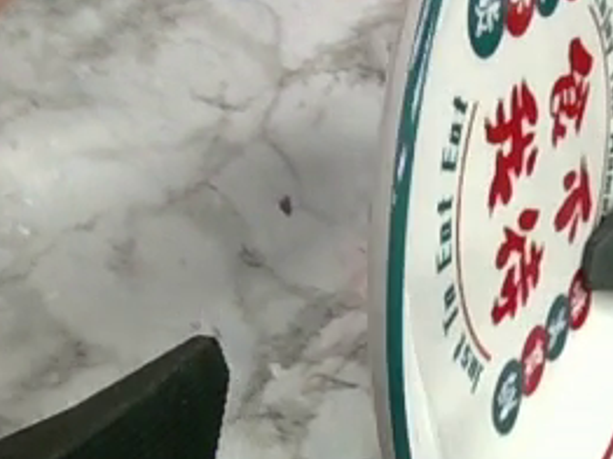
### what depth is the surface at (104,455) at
From the lens, the surface at (104,455) is about 108 mm away.

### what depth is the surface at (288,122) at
From the lens, the surface at (288,122) is about 448 mm away.

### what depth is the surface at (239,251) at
From the lens, the surface at (239,251) is about 415 mm away.

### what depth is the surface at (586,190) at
From the lens, the surface at (586,190) is about 244 mm away.

